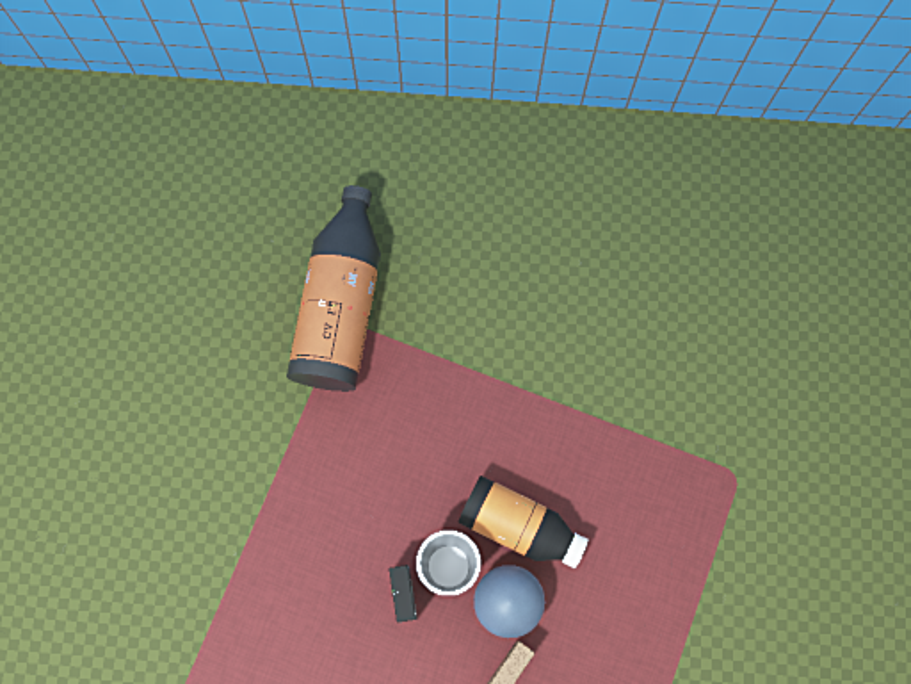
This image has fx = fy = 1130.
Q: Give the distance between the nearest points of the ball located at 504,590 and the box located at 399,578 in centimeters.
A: 6 centimetres
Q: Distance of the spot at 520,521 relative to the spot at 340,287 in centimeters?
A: 28 centimetres
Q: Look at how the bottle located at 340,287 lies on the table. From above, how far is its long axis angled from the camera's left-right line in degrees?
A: 81°
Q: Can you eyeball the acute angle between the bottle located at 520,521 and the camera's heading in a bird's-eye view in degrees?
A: 65°
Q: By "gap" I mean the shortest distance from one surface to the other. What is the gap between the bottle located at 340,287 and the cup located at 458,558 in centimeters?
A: 17 centimetres
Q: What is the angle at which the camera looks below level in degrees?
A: 76°
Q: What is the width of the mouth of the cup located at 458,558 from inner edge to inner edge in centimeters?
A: 5 centimetres
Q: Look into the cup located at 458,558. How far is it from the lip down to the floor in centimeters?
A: 7 centimetres
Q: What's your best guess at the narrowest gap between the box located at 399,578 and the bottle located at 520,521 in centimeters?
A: 6 centimetres
